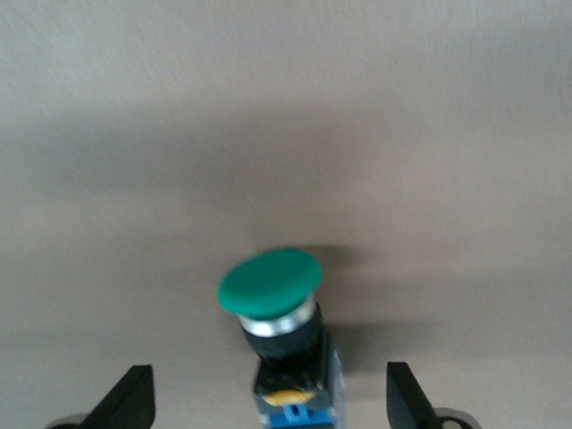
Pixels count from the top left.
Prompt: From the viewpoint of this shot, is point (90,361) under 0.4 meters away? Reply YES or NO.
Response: YES

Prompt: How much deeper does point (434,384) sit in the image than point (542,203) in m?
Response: 0.036 meters

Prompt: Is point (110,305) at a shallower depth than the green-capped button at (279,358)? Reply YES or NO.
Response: NO

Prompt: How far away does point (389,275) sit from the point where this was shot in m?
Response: 0.160 meters

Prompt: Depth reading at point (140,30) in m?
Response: 0.137 meters

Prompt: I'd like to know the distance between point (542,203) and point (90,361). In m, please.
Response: 0.210 meters

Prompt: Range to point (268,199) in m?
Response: 0.155 meters

